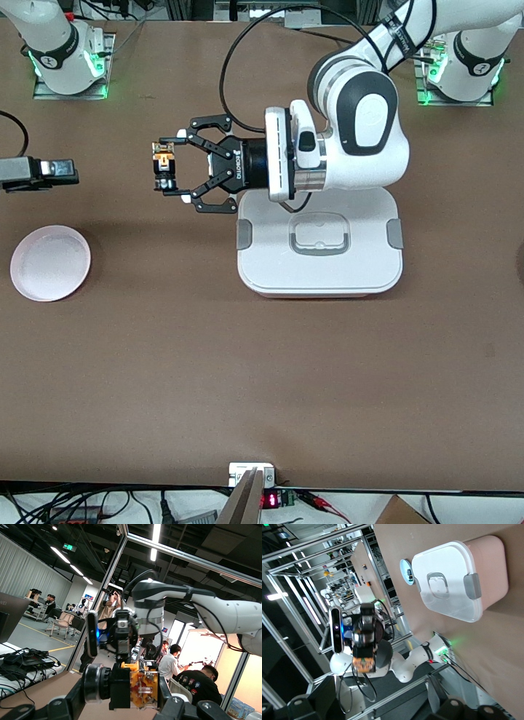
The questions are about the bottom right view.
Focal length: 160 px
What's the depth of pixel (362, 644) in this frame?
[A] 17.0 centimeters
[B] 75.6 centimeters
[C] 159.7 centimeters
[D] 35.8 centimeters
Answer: D
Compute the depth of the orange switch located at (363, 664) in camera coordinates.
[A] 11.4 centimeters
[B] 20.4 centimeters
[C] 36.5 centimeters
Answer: C
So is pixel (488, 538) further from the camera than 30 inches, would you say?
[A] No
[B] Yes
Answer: A
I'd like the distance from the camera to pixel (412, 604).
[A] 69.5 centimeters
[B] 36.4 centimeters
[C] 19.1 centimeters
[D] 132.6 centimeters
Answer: D
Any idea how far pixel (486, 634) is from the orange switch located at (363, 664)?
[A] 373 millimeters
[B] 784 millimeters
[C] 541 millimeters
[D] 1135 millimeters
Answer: C
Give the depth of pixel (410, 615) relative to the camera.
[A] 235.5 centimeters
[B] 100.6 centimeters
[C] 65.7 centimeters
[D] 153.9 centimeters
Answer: D
